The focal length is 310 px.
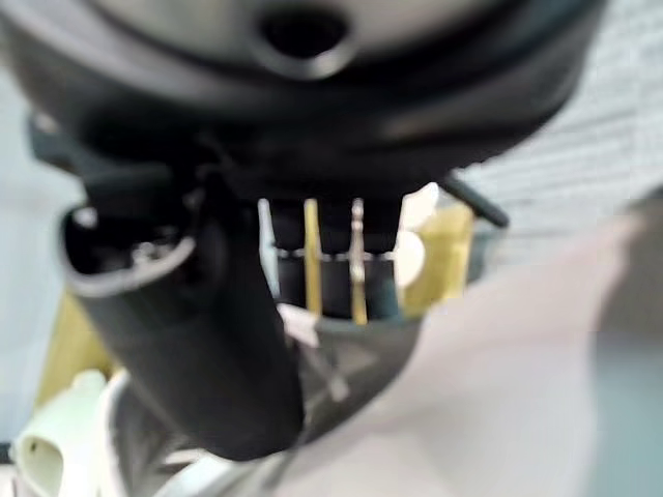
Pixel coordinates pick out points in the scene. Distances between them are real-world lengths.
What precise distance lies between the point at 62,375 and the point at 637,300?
0.600 metres

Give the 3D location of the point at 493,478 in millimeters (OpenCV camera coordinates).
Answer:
(40, 55, 77)

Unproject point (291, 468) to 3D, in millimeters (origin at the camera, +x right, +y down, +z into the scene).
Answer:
(-12, 61, 90)

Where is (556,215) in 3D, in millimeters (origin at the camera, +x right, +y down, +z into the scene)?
(454, -84, 637)

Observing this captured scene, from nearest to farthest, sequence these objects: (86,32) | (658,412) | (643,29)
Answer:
(86,32), (658,412), (643,29)

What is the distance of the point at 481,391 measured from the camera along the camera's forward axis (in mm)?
91

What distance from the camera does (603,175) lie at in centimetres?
58.7

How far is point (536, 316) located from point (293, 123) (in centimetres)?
9.3

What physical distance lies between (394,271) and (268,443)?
0.227 ft

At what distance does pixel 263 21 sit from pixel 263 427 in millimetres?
85

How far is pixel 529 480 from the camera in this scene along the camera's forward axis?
0.076 metres

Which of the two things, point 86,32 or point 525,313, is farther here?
point 525,313

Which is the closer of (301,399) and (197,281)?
(197,281)

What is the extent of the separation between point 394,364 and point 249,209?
0.066 metres

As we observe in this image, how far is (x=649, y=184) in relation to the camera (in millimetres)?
528

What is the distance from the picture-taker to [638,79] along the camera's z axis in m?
0.571

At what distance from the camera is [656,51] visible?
0.555 m

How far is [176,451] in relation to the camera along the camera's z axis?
10.3cm

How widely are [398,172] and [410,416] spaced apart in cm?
6.7

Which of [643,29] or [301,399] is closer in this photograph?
[301,399]

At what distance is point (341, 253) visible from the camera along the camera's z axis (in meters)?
0.123

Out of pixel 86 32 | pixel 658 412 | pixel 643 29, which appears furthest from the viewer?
pixel 643 29

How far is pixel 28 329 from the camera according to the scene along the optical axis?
1.512 ft
